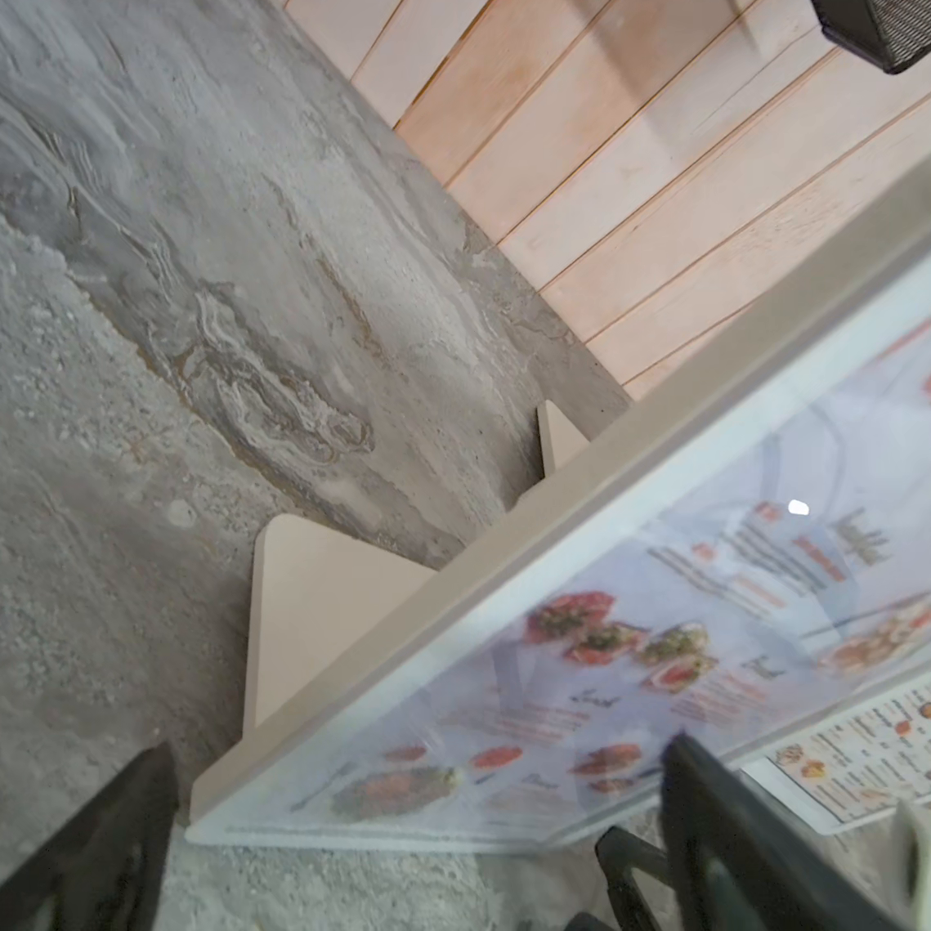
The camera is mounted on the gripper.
(1) The gripper needs to line up with the colourful Special Menu at (897, 530); what side-to-side move does that take (millimetres)? No need to be exact.
Solution: 97 to the right
(2) Determine the axial distance between the fingertips and the colourful Special Menu at (897, 530). I need it in millimetres. No need to be exact.
Solution: 29
